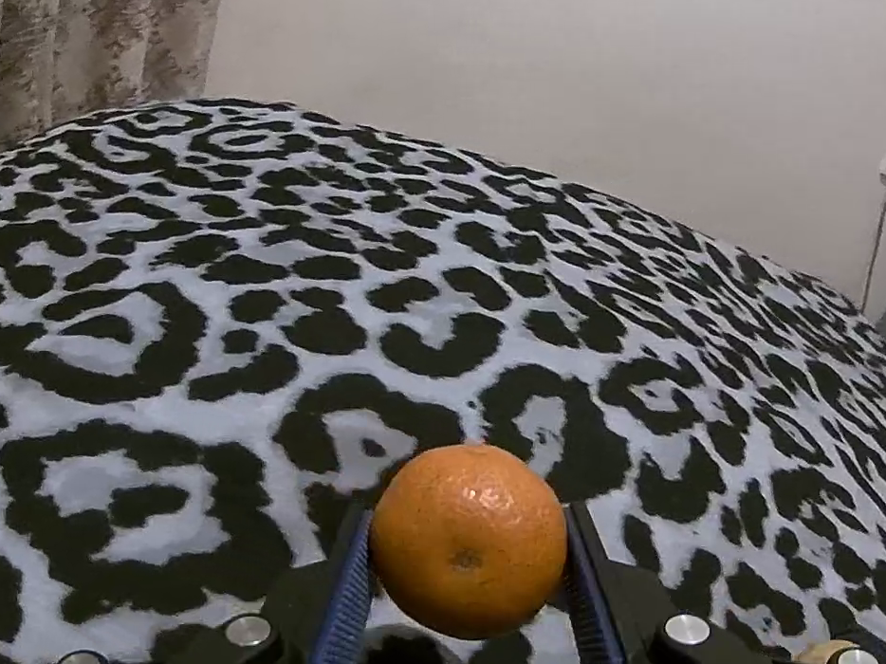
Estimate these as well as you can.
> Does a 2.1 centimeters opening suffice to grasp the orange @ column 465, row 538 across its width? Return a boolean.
False
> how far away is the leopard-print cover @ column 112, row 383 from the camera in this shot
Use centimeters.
Depth: 18.1 centimeters.
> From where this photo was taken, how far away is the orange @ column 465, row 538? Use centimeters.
Looks like 10.0 centimeters.
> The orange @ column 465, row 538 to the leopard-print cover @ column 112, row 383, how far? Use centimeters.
Looks like 15.1 centimeters.
